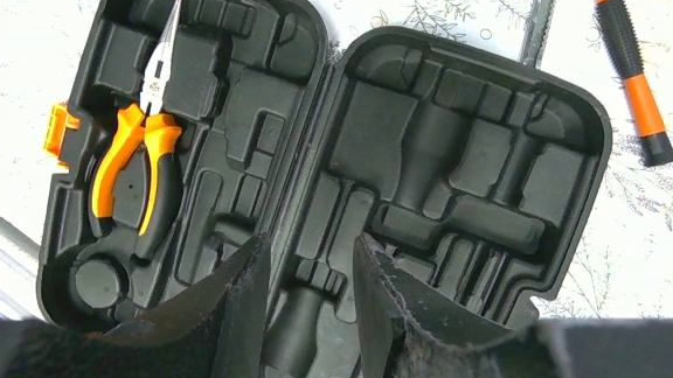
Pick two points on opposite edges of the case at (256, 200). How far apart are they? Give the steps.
True span: about 31.8 cm
Edge pixels: (55, 125), (529, 303)
Span in pixels = sqrt((529 - 55)^2 + (303 - 125)^2) = 506 px
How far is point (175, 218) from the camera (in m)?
0.298
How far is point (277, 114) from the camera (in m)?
0.261
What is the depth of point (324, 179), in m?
0.260
